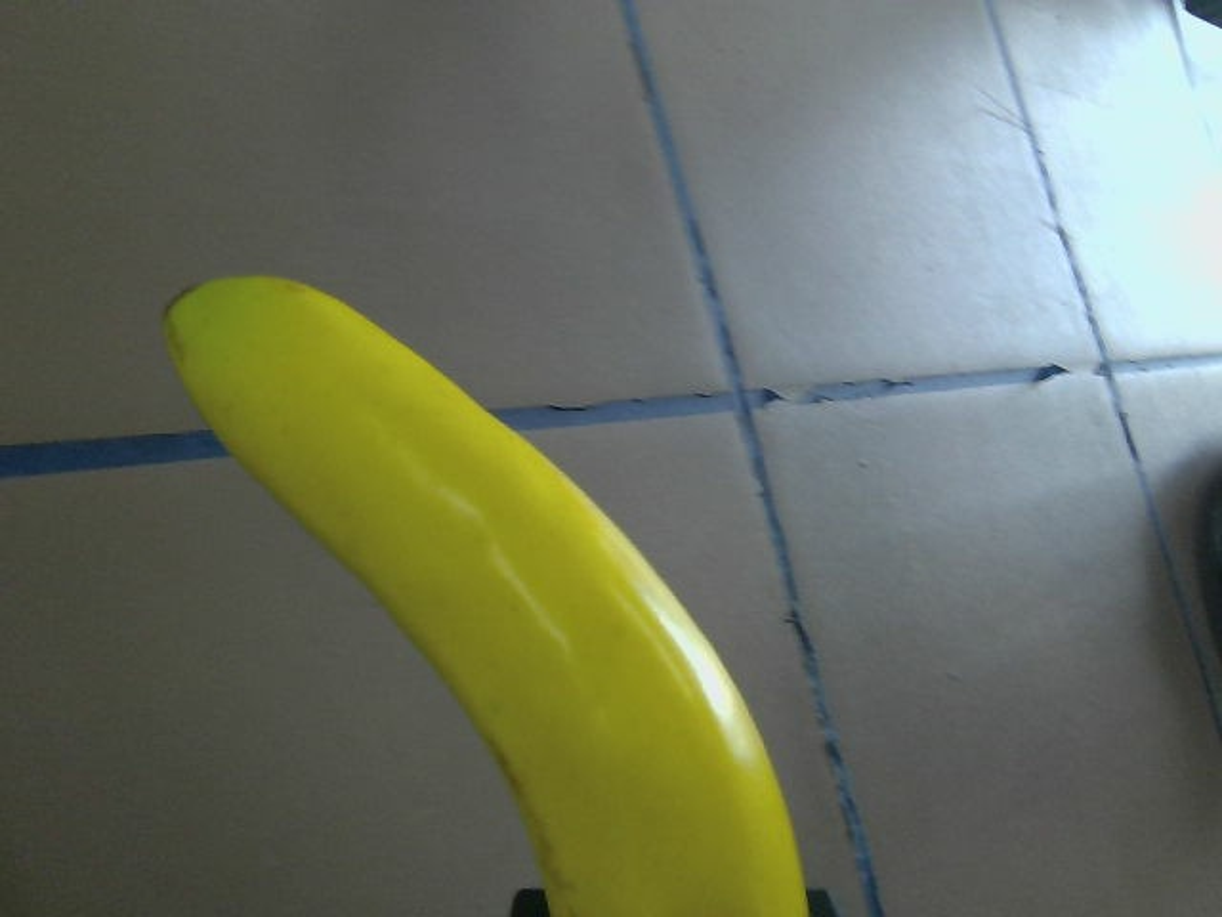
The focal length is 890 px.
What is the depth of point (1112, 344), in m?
0.697
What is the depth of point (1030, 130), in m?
0.707
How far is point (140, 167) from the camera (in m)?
0.312
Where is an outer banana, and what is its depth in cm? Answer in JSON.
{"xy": [608, 711], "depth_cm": 12.2}
